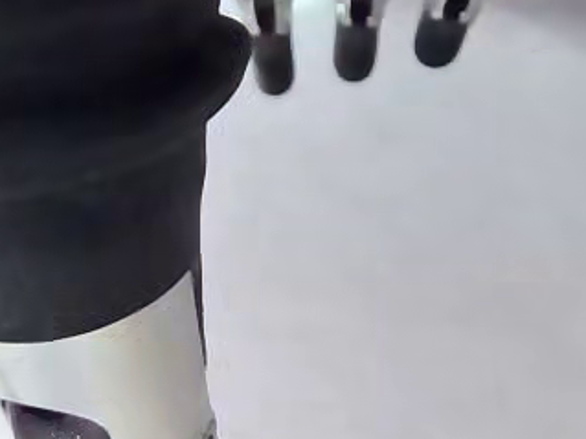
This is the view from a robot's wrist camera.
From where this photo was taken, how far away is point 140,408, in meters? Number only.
0.093
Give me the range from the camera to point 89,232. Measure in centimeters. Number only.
7.3
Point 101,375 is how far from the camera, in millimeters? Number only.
88
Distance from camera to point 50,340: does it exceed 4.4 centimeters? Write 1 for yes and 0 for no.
1
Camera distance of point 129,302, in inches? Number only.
3.3
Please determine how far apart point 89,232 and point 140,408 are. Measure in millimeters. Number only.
34
